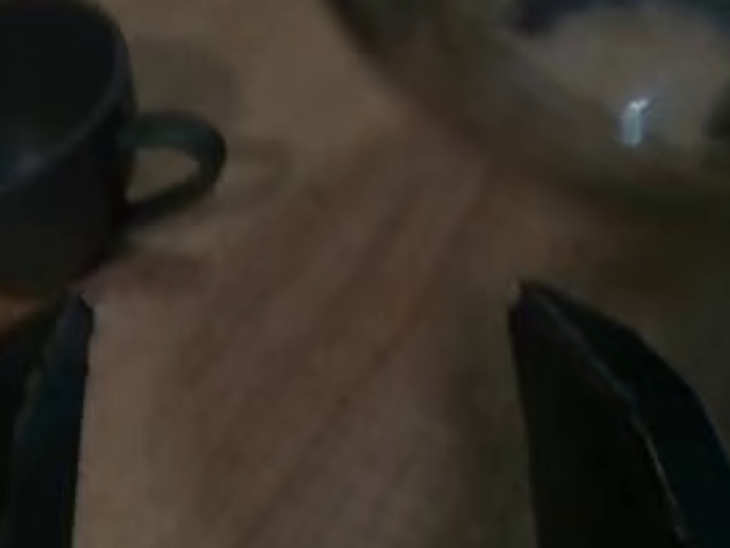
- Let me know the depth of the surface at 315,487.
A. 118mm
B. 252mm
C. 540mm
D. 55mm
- B.
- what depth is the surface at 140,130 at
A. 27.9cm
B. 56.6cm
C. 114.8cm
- A.
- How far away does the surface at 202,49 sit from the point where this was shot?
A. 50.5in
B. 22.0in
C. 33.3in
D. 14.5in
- D.
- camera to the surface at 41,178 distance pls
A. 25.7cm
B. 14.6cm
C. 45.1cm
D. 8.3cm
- A.
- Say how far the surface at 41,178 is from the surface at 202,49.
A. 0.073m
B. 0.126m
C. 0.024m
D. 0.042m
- B.
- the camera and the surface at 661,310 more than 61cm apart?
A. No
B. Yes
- A.
